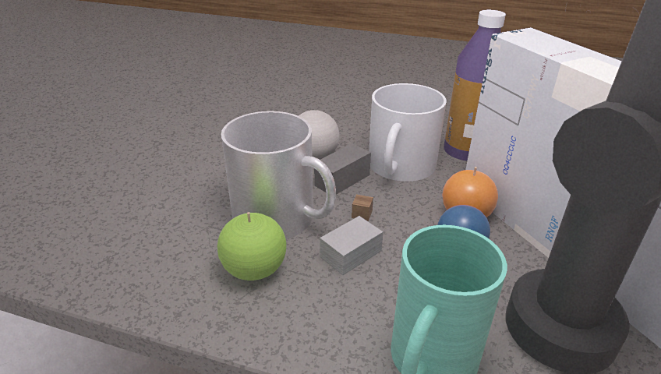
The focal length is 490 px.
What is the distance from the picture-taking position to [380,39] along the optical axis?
1081 millimetres

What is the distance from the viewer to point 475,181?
1.721 feet

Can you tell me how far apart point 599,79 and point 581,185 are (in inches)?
5.17

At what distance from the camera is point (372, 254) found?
1.650 ft

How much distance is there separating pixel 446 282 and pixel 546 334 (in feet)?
0.278

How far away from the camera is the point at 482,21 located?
0.579 metres

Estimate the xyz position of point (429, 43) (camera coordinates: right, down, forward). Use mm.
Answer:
(215, -311, 1062)

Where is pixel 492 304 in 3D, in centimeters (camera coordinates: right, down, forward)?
(11.0, 8.0, 33.5)

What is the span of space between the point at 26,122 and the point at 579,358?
2.568 ft

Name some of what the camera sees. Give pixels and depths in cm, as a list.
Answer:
- block (362, 206): 54.4 cm
- mug (407, 131): 58.0 cm

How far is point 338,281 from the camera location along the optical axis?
47.6 cm

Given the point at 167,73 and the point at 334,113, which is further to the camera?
the point at 167,73

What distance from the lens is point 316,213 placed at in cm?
51.5

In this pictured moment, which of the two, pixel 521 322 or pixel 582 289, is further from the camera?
pixel 521 322

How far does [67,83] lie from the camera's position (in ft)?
2.845

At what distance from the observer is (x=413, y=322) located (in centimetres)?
35.2

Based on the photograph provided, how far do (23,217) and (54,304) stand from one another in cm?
15.8

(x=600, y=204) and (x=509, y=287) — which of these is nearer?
(x=600, y=204)
